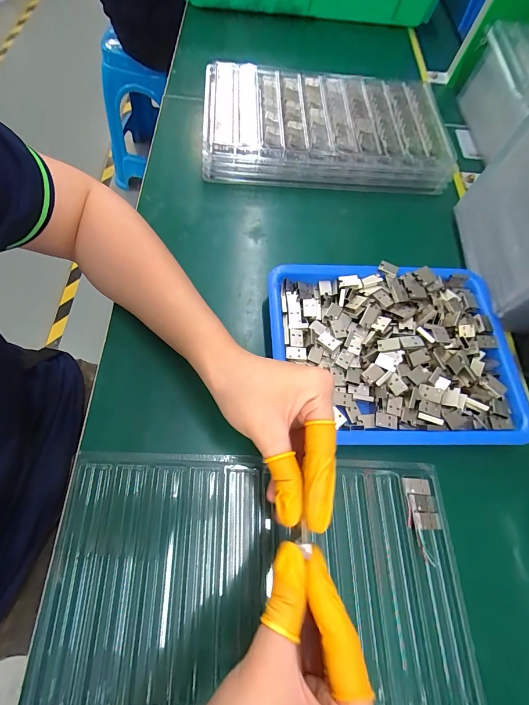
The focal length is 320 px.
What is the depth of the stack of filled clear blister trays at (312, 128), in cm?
41.4
